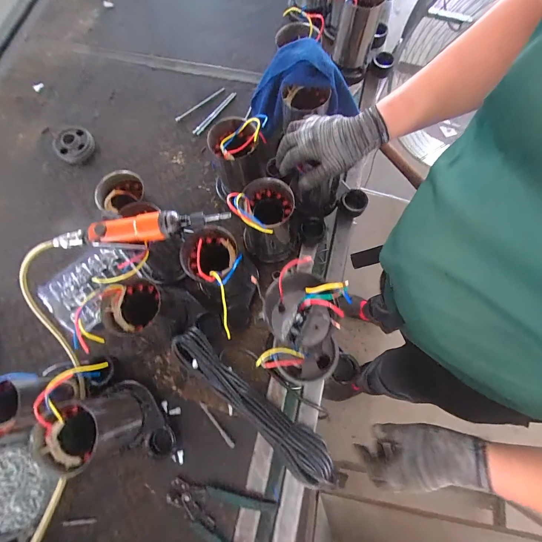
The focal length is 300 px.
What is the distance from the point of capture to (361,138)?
0.450 m

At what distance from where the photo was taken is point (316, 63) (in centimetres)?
55.0

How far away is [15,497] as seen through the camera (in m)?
0.514

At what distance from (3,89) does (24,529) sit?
0.997m

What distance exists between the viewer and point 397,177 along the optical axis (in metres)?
1.310

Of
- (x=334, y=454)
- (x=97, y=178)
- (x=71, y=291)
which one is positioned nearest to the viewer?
(x=71, y=291)

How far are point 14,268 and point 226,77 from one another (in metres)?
0.716

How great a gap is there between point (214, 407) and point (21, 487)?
354 millimetres

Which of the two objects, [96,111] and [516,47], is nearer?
[516,47]

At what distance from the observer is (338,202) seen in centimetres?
64.0

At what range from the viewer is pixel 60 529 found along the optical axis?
0.506 meters

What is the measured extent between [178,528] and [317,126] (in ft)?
2.323

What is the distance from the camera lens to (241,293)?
59.7 centimetres

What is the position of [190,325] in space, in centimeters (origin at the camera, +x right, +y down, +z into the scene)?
(-15.2, 10.3, 56.0)

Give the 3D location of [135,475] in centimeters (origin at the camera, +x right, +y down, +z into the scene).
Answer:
(-24.5, 36.9, 53.3)

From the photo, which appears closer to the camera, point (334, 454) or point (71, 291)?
point (71, 291)

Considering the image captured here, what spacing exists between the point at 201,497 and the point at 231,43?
3.812 feet

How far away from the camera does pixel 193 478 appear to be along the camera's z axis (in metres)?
0.525

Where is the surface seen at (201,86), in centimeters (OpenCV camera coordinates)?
(-19.8, -52.8, 84.9)

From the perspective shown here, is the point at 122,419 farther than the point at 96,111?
No

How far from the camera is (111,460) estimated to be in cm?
53.5

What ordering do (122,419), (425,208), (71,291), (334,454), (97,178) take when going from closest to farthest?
(425,208), (122,419), (71,291), (97,178), (334,454)

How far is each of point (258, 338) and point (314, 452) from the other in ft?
0.718
